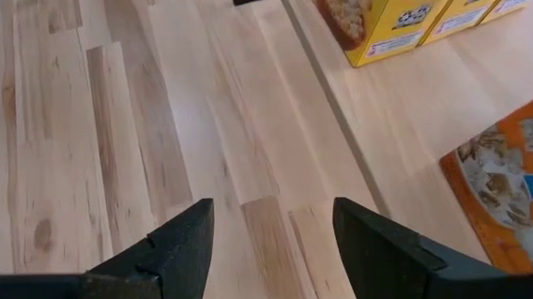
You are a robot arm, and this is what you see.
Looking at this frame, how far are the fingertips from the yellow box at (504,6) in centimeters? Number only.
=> 21.3
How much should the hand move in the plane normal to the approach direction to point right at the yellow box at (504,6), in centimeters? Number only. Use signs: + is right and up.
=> 15.5, 7.9
